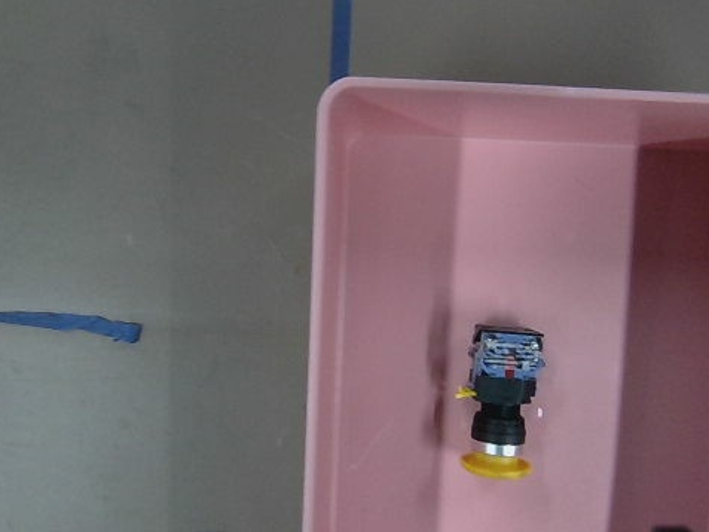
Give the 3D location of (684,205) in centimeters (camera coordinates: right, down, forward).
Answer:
(18.1, -3.3, 37.3)

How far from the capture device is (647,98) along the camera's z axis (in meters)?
0.269

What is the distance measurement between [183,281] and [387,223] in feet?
0.378

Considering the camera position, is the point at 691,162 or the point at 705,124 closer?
the point at 705,124

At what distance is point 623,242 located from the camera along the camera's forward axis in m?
0.375

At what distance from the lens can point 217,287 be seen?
380 mm

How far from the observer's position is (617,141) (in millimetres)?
364

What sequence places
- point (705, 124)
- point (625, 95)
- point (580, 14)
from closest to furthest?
point (625, 95), point (705, 124), point (580, 14)

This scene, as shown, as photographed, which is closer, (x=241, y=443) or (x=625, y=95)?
(x=625, y=95)

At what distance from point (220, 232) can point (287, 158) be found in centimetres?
5.4

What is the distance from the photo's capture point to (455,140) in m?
0.371

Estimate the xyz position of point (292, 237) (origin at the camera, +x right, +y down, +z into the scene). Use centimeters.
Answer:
(-3.4, -1.6, 37.7)

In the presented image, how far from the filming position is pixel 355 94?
281mm

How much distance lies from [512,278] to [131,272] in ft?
0.681

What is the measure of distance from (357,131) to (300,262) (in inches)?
2.99

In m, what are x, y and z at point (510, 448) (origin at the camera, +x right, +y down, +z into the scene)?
(0.081, 0.094, 0.350)

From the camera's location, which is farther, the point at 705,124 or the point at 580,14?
the point at 580,14

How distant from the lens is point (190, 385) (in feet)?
1.262

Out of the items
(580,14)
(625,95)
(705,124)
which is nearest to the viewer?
(625,95)

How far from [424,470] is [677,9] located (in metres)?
0.285

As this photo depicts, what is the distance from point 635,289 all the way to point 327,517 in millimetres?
212

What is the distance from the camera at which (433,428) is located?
38.2 cm

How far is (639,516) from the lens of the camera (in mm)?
386
